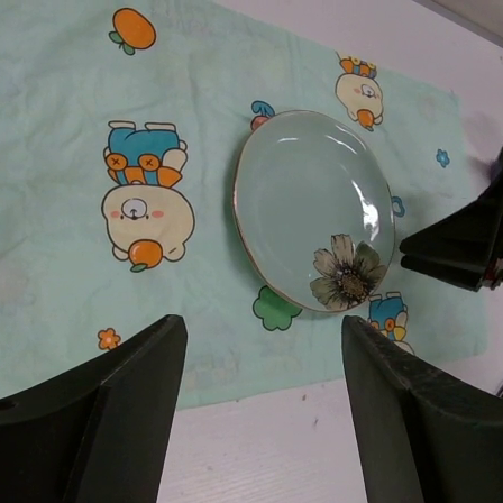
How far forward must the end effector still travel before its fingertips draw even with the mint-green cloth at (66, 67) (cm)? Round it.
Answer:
The mint-green cloth at (66, 67) is 24 centimetres ahead.
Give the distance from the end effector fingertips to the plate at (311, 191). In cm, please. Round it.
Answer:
The plate at (311, 191) is 31 centimetres away.
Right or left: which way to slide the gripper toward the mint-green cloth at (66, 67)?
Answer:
My answer: left.
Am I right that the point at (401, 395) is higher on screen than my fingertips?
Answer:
No.
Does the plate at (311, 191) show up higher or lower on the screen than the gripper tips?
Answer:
The plate at (311, 191) is higher in the camera image.
